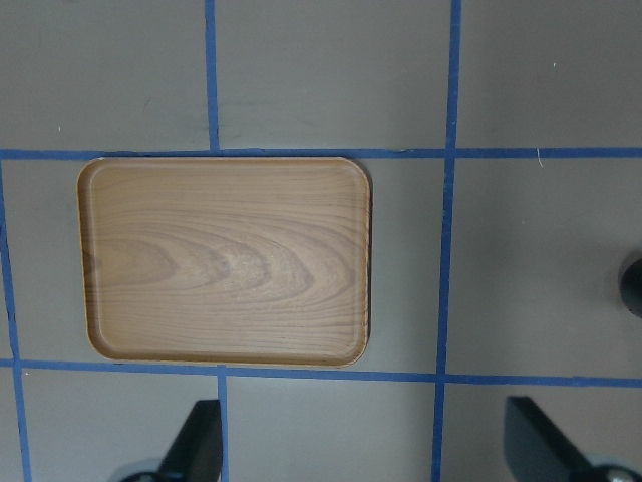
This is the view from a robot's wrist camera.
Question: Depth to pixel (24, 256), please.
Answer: 51.6 cm

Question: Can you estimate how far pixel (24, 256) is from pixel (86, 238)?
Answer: 8.0 cm

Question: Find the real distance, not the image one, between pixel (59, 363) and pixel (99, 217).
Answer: 18.0 cm

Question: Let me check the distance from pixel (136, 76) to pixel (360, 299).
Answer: 32.9 cm

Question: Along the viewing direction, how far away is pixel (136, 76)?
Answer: 47.9 cm

